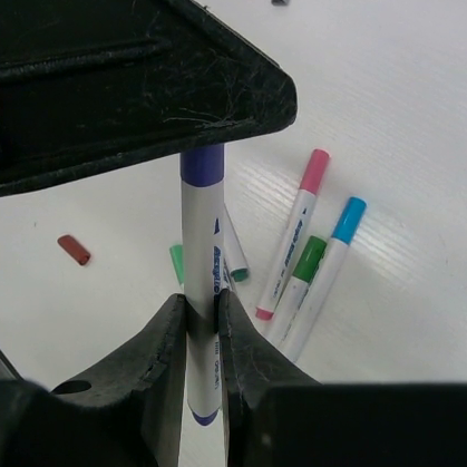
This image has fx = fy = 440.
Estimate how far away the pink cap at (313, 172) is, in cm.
30.3
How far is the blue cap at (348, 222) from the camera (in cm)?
29.0
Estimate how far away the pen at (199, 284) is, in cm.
14.3
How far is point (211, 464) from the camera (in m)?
0.300
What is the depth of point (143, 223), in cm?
35.2
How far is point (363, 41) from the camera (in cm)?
30.8
